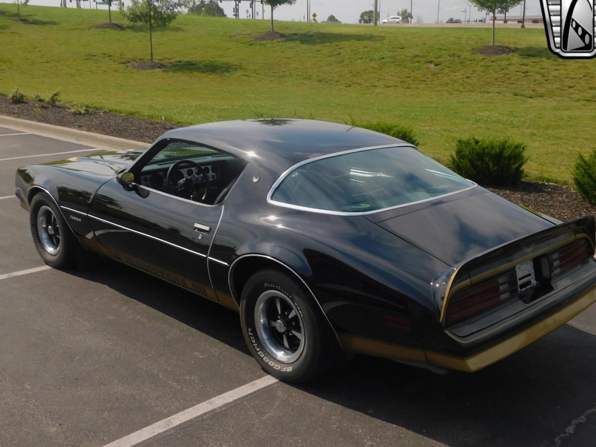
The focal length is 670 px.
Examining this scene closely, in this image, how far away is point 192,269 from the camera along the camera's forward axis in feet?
15.2

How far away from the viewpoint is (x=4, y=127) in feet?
54.0

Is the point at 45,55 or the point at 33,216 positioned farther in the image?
the point at 45,55

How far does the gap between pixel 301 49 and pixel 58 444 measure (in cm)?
4109

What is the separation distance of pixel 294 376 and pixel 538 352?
68.2 inches

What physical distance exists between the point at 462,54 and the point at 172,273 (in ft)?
114

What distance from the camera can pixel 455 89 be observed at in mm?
29204

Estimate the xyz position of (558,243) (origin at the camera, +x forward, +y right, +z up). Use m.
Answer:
(4.05, 1.57, -0.12)

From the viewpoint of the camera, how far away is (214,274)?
4.44 metres

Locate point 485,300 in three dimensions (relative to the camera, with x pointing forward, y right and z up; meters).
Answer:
(3.61, 1.00, -0.41)

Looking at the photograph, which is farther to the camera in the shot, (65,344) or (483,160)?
(483,160)

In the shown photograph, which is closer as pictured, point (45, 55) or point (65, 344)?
point (65, 344)

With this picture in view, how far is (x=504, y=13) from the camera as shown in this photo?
38.5 m

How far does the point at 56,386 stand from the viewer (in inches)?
162

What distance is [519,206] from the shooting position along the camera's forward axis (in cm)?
468

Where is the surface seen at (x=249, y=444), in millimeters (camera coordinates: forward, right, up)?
(3528, -254, -1153)

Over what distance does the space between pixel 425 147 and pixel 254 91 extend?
636 inches

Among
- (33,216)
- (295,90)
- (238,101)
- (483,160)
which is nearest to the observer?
(33,216)

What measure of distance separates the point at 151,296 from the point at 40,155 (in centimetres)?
793

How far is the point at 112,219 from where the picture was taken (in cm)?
532

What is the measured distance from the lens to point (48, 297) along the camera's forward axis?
5.58 m

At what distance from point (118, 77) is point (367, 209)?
1274 inches

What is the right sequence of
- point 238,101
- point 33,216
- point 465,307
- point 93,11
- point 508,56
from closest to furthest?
point 465,307
point 33,216
point 238,101
point 508,56
point 93,11
